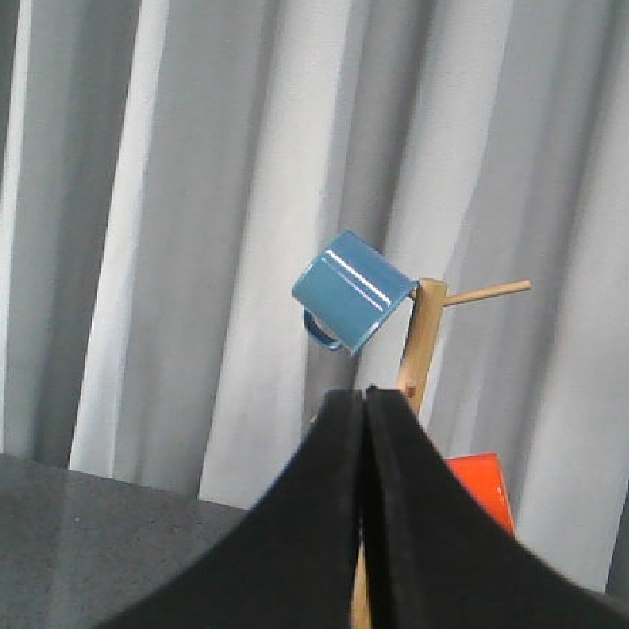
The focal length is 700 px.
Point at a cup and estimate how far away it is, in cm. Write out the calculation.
Location: (348, 288)
Opposite edges: (311, 262), (381, 324)
Size in the image = sqrt((381 - 311)^2 + (324 - 262)^2) = 94 px
Real size: about 6.8 cm
Distance from the camera = focal length * real size / size in the image = 700 * 6.8 / 94 = 50.6 cm
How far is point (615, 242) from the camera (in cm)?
61.4
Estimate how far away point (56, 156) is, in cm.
66.9
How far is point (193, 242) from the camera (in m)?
0.684
